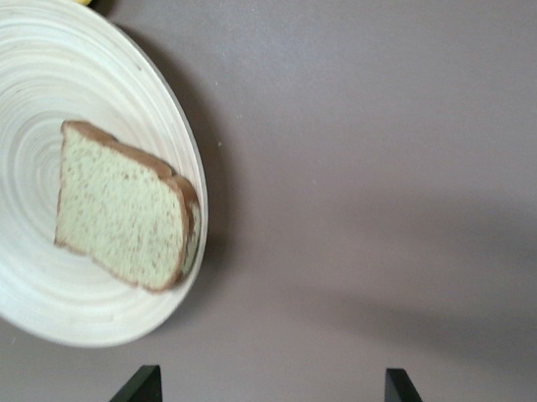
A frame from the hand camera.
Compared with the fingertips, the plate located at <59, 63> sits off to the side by 18 cm left.
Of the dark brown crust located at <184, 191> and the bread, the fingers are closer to the dark brown crust.
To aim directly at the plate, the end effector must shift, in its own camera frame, up.
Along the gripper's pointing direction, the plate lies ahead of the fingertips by 16 cm.
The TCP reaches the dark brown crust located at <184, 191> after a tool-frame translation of 8 cm left, 8 cm up and 14 cm forward.
